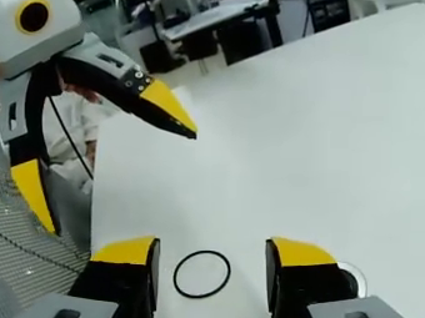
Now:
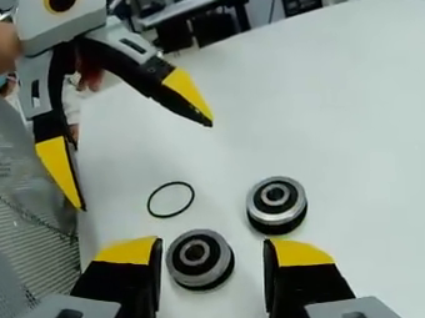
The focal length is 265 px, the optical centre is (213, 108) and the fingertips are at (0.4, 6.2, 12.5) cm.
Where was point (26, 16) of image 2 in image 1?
[0, 39]
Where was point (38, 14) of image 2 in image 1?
[11, 35]
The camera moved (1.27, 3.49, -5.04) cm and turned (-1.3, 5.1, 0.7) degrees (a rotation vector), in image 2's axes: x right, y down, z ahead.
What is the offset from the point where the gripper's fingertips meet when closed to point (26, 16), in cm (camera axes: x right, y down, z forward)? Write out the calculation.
Match in image 1: (0, 39)
Lens distortion: significant, but it mostly cancels in the depth
Without the rotation = (0, 39) rotated by (1.3, -5.1, -0.7) degrees = (-45, 30)
Parallax in x = -45 - 26 = -71 px
Pixels from centre = -45 - 213 = -258 px
Depth = (focal length · move right - pixels from centre · move ahead) / parallax = (265 · 1.27 - (-258) · (-5.04)) / (-71) = (336.55 - 1300.32) / (-71) = -963.77 / (-71) = 13.6 cm
Right of the camera ≈ -12.4 cm
Down from the camera ≈ -6.1 cm
Offset = (right, down, depth) - fingertips = (-12.4, -6.1, 13.6) - (0.4, 6.2, 12.5) = (-12.8, -12.3, 1.1) cm
Would closing now pinch that exact spot? no
